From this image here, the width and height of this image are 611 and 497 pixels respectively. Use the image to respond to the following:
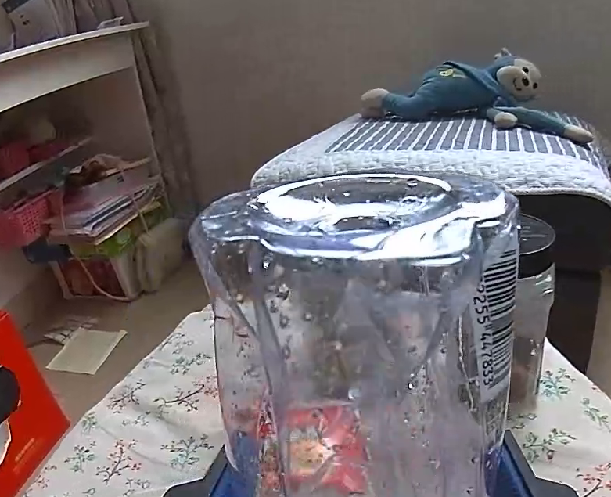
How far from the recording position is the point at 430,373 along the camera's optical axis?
0.09m

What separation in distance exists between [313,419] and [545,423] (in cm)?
35.9

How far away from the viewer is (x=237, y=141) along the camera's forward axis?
54.96 inches

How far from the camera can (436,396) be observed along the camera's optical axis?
8.6 centimetres

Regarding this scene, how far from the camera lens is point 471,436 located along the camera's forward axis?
0.09m

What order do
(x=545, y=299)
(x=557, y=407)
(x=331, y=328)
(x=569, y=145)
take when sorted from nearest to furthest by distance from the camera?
1. (x=331, y=328)
2. (x=545, y=299)
3. (x=557, y=407)
4. (x=569, y=145)

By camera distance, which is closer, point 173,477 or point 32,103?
point 173,477

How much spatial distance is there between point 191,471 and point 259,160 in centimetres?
110.1

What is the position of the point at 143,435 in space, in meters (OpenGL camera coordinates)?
(-0.170, -0.182, -0.448)

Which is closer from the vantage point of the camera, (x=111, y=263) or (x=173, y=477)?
(x=173, y=477)

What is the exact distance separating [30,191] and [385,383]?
57.50 inches

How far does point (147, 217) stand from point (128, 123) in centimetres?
30.3

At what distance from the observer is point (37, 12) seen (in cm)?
114.7

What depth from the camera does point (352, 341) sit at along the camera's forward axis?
0.09 metres

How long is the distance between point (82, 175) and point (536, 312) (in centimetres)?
117.2

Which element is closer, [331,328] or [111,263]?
[331,328]

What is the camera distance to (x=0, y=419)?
137mm

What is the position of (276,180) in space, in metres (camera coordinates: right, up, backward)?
(-0.047, 0.109, -0.771)

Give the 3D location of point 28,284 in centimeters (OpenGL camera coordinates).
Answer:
(-88.9, -7.9, -136.3)

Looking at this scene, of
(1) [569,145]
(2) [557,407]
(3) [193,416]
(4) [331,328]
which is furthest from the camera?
(1) [569,145]

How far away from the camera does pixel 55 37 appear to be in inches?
46.88

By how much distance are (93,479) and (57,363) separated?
0.82 meters

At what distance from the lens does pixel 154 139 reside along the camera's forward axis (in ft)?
4.48
